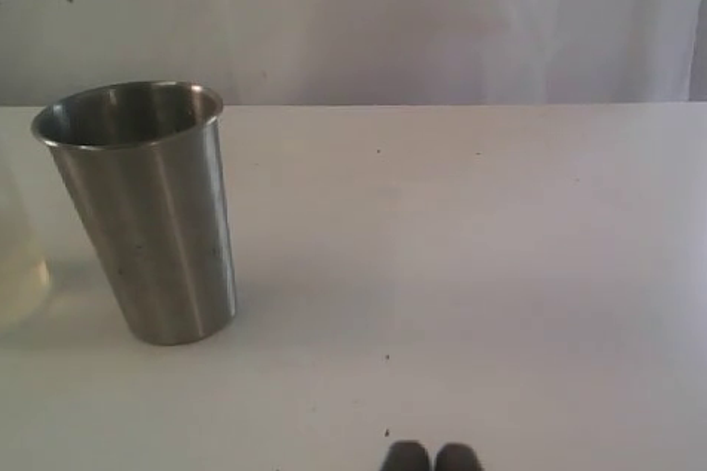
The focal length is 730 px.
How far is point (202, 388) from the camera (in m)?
0.381
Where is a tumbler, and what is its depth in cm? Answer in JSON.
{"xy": [143, 213], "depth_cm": 35.0}
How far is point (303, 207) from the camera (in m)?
0.551
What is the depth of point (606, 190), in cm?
56.1
